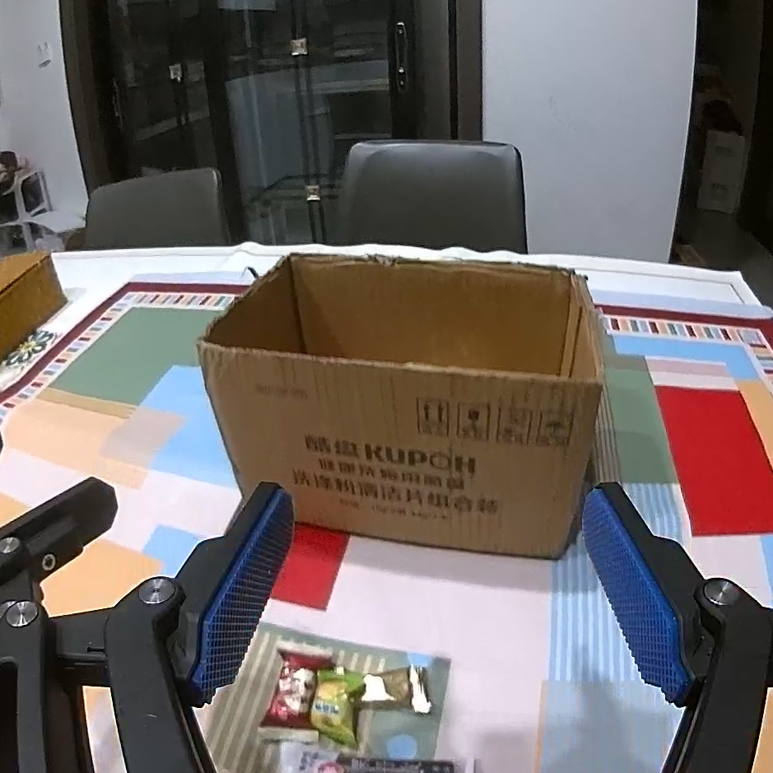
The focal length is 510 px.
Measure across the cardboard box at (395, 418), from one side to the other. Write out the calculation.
True size ~ 20.1 cm
Edge pixels: (386, 537), (409, 260)
Apparent size = sqrt((409 - 386)**2 + (537 - 260)**2) = 278 px
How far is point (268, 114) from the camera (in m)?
1.50
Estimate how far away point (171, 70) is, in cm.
145.4
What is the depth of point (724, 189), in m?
3.00
